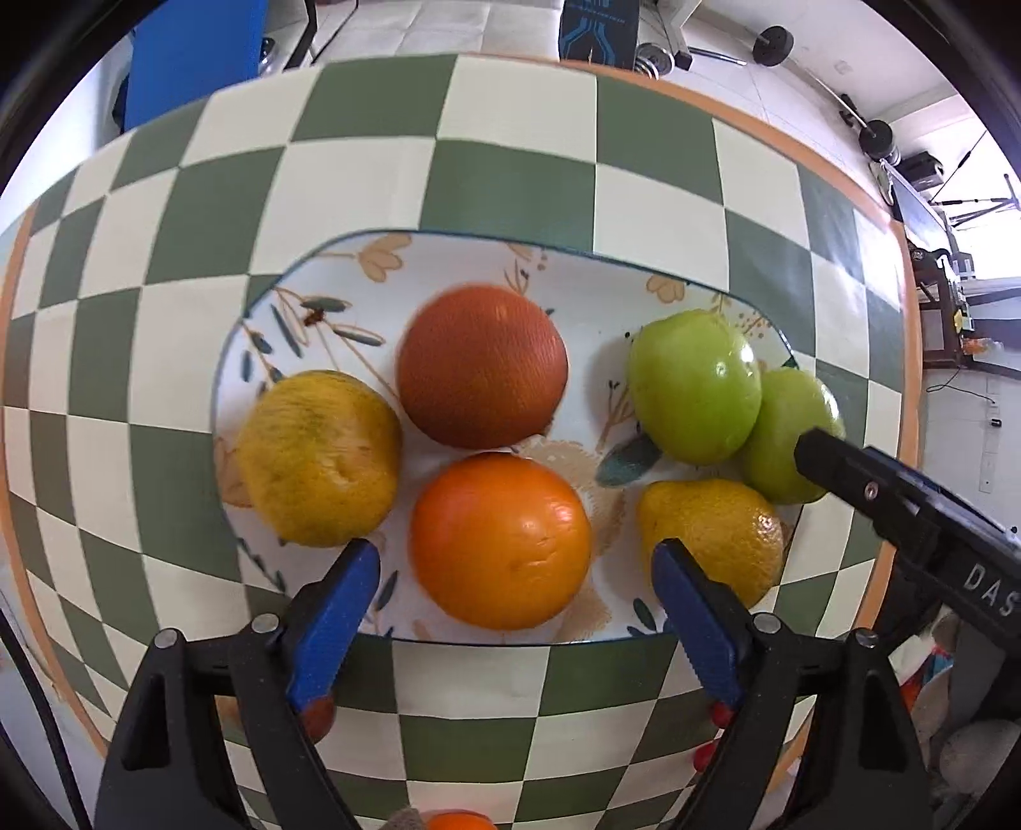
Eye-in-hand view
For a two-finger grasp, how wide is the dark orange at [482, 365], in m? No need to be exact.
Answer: The dark orange at [482, 365] is approximately 0.05 m in width.
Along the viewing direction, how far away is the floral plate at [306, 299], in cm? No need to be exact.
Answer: From the lens, the floral plate at [306, 299] is about 13 cm away.
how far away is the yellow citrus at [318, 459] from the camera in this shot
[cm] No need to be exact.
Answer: The depth of the yellow citrus at [318, 459] is 10 cm.
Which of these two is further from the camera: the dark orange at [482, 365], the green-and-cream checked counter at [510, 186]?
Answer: Comparing how far the dark orange at [482, 365] and the green-and-cream checked counter at [510, 186] are from the camera, the farther is the green-and-cream checked counter.
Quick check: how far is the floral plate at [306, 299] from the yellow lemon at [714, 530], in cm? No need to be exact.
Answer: The distance separating the floral plate at [306, 299] and the yellow lemon at [714, 530] is roughly 18 cm.
